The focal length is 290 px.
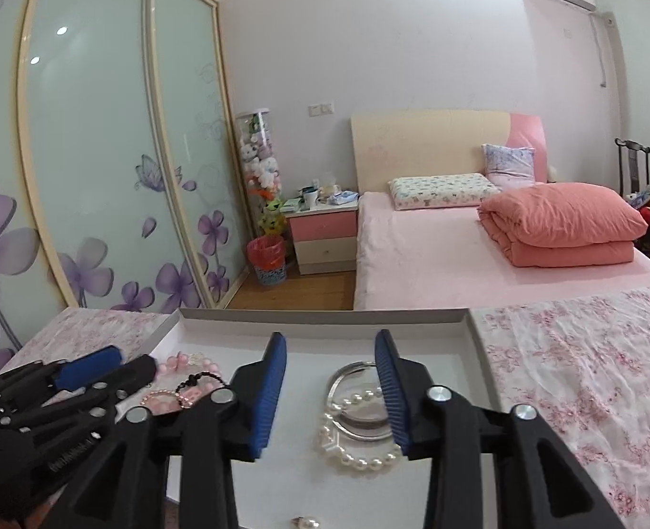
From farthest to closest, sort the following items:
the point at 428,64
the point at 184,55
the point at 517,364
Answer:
the point at 428,64 > the point at 184,55 > the point at 517,364

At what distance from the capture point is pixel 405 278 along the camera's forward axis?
0.995 meters

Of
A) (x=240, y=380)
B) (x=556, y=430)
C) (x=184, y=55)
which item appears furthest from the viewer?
(x=184, y=55)

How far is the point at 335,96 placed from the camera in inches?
73.11

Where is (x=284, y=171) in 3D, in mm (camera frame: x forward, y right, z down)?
(2138, -306, -704)

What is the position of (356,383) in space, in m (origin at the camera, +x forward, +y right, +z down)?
(0.236, 0.026, 0.102)

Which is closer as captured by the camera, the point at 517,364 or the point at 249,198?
the point at 517,364

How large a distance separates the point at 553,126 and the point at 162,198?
280.7 centimetres

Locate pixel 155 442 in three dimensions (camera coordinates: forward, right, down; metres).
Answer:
(0.060, -0.047, 0.049)

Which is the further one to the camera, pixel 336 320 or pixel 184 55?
pixel 184 55

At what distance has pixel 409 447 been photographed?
2.41 inches

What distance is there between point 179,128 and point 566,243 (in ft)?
6.336

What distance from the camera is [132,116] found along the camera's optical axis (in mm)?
1048

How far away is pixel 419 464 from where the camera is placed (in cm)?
15.7

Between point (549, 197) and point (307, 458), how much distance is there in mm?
1190

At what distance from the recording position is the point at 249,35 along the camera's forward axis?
1694mm

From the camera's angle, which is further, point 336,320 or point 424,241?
point 424,241

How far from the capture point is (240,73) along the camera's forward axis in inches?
72.38

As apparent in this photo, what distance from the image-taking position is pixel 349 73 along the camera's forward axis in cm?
176.8

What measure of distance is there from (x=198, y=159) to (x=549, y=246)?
6.090 feet

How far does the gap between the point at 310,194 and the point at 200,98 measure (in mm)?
1018

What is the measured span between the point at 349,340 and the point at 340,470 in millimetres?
136

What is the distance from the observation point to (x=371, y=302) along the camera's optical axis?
2.956 feet
